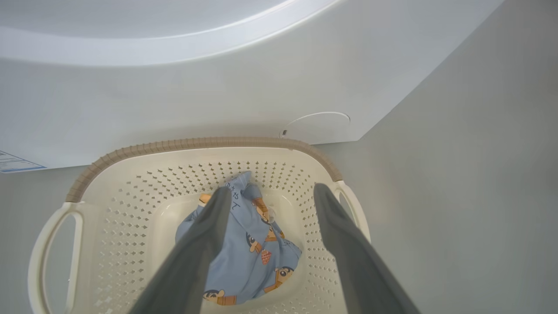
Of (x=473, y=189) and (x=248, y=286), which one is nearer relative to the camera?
(x=248, y=286)

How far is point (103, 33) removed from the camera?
0.15 meters

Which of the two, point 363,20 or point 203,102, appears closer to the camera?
point 363,20

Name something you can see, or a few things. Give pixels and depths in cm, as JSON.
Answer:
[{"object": "basket", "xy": [196, 143], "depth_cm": 25.1}, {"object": "clothes", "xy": [248, 257], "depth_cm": 27.0}]

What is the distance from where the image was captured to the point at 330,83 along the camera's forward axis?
0.751 ft

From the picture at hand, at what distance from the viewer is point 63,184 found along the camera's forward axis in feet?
1.06

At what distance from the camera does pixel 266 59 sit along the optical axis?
0.602 ft

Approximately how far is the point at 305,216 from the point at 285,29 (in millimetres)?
252

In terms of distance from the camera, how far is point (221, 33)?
0.17 meters

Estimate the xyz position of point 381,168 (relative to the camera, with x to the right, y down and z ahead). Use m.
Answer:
(0.189, 0.028, 0.389)

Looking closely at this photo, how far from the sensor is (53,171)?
326mm

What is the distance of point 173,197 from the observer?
330 millimetres

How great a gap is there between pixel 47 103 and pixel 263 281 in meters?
0.31

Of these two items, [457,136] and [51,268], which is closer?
[51,268]

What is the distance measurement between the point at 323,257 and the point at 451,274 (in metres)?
0.23

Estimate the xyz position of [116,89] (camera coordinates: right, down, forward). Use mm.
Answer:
(-146, -58, 187)

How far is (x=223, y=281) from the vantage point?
265 millimetres

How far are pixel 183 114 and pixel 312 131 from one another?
18.7cm
